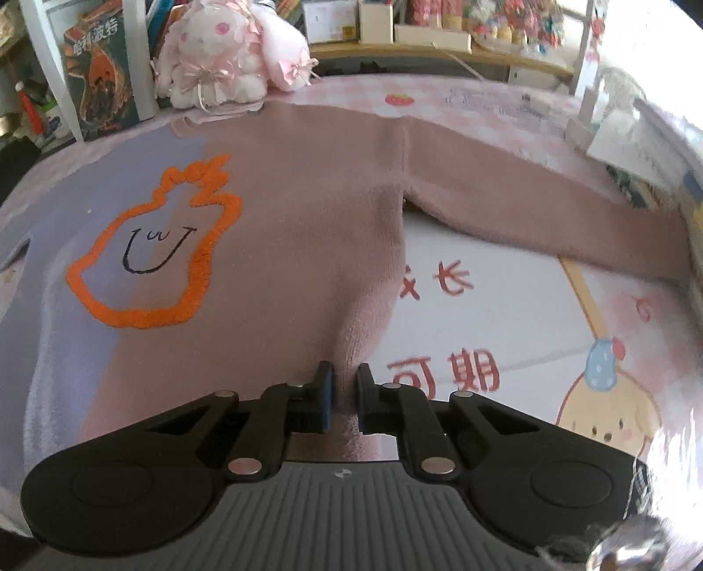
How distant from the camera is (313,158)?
0.28 m

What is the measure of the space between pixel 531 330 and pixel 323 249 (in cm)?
13.8

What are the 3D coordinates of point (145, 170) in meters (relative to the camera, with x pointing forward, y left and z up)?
(0.304, 0.218, 0.137)

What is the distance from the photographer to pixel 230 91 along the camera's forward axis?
35.8 cm

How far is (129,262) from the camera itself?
22.4 centimetres

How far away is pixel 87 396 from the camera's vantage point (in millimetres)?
144

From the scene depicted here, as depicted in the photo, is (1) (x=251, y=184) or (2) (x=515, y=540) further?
(1) (x=251, y=184)

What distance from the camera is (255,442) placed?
0.06 metres

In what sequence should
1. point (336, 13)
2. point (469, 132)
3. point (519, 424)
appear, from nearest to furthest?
point (519, 424) < point (469, 132) < point (336, 13)

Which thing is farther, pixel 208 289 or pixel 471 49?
pixel 471 49

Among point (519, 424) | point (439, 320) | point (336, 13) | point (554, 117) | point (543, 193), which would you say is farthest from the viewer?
point (336, 13)

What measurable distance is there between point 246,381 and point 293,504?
0.369 feet

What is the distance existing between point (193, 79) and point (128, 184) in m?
0.19

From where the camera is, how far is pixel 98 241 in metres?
0.24

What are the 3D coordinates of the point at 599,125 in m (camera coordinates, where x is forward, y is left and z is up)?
(0.267, -0.319, 0.205)

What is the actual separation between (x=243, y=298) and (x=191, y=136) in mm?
264

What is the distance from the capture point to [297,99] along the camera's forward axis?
1.223 feet

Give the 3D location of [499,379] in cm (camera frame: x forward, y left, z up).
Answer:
(16.3, -8.9, -4.8)

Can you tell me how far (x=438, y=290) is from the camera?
7.80 inches

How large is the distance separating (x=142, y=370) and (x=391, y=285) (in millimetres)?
150

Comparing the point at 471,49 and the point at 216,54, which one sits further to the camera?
the point at 471,49

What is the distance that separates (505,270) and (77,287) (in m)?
0.33

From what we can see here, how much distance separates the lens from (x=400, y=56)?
413mm
